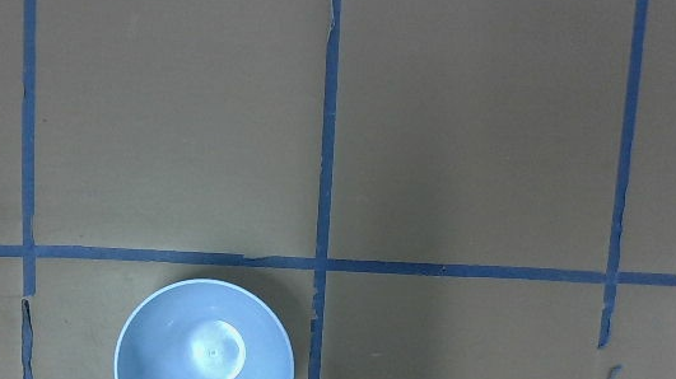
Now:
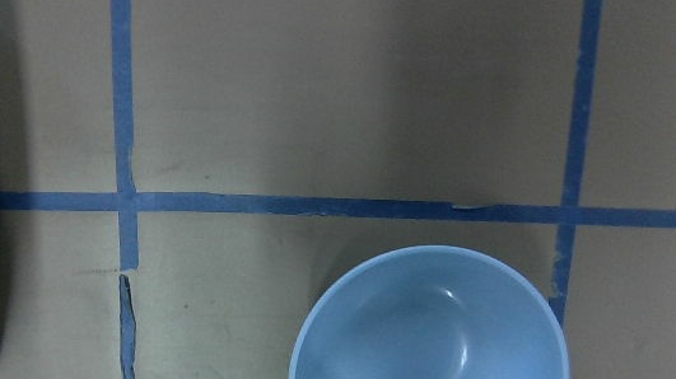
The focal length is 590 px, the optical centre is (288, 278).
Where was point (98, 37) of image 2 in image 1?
[13, 147]
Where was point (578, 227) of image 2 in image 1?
[328, 272]
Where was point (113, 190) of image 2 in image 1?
[20, 243]
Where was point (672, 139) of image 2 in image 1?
[384, 215]
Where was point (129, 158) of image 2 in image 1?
[30, 222]
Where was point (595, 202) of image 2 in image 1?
[338, 256]
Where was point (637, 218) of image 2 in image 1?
[366, 266]
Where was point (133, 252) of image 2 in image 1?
[32, 284]
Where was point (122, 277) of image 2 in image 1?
[24, 301]
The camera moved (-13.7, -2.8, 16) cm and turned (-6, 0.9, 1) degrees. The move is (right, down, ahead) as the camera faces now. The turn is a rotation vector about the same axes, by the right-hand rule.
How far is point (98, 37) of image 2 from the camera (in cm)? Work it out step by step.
In image 1: (13, 147)
Lens distortion: small
With the camera's turn undone = (13, 147) rotated by (6, -0.9, -1) degrees = (-10, 84)
Disparity in x = -10 - 98 = -108 px
Pixels from centre = -10 - 288 = -298 px
Depth = (focal length * move right - pixels from centre * move ahead) / disparity = (590 * (-13.7) - (-298) * 16) / (-108) = (-8083 - (-4768)) / (-108) = -3315 / (-108) = 30.7 cm
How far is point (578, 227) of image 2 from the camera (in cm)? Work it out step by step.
In image 1: (328, 272)
Lens distortion: small
With the camera's turn undone = (328, 272) rotated by (6, -0.9, -1) degrees = (318, 209)
Disparity in x = 318 - 578 = -260 px
Pixels from centre = 318 - 288 = 30 px
Depth = (focal length * move right - pixels from centre * move ahead) / disparity = (590 * (-13.7) - 30 * 16) / (-260) = (-8083 - 480) / (-260) = -8563 / (-260) = 32.9 cm
